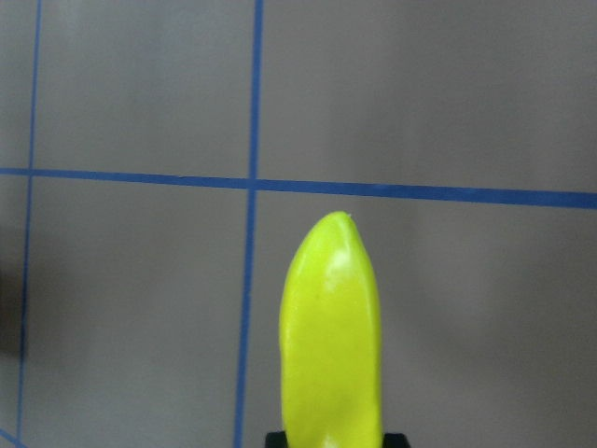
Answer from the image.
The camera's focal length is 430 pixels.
Query: Let me know the depth of point (118, 210). In centimeters, please.
Result: 51.1 cm
Query: point (314, 208) or point (39, 403) nearer to camera
Result: point (314, 208)
Query: Please estimate how far point (474, 427) lies from point (314, 208). In centimeters, please.
Result: 20.3 cm
